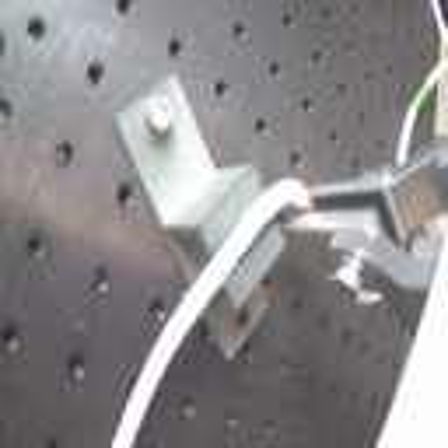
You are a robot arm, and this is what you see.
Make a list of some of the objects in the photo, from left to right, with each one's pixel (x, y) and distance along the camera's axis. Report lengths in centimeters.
silver screw: [159, 110], 12.8 cm
metal bracket: [194, 201], 13.3 cm
white cable: [435, 75], 23.7 cm

